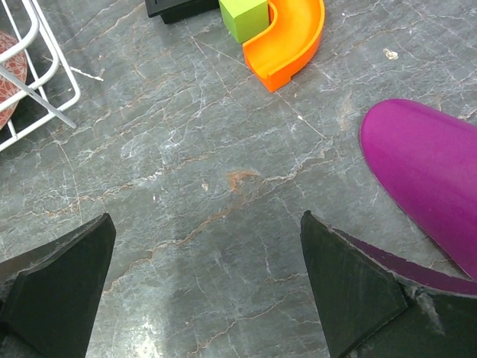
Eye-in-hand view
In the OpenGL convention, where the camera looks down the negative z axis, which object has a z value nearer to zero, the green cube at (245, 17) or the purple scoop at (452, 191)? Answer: the purple scoop
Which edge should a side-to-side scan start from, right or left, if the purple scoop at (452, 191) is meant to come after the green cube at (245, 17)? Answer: left
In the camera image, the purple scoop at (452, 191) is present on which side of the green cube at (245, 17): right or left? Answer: right
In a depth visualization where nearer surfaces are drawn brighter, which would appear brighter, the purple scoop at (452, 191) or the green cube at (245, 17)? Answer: the purple scoop
